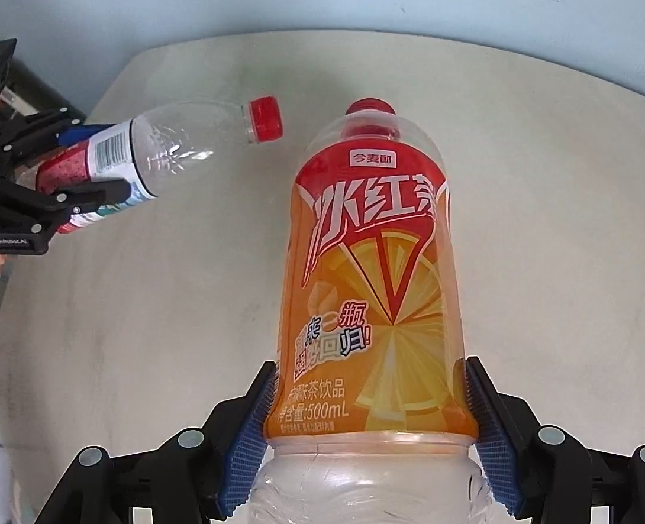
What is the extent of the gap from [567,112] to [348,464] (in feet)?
0.826

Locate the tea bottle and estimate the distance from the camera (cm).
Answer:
(372,306), 9.5 cm

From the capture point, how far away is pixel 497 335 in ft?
0.559

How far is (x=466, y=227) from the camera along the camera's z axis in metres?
0.197

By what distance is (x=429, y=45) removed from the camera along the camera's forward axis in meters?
0.262

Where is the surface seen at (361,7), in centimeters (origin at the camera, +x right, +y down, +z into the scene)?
(3.0, -25.9, 30.4)

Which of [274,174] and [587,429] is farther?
[274,174]

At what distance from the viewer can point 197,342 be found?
0.245 m

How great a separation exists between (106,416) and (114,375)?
0.040 metres

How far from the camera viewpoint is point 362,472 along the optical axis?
0.250 feet

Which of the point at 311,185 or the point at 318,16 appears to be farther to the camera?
the point at 318,16

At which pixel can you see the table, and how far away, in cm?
[603, 246], 16.0 cm

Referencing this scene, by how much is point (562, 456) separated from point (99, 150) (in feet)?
0.891

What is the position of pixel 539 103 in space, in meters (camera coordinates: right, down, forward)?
(0.148, -0.115, 0.205)

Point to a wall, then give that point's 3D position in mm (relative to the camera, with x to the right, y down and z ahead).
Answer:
[425, 4], at (85, -239, 264)

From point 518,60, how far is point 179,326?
1.093 feet

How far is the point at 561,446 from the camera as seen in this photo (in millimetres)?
61

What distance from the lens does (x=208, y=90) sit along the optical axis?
0.361 meters

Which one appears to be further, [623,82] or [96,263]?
[96,263]

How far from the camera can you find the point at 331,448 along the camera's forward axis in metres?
0.079
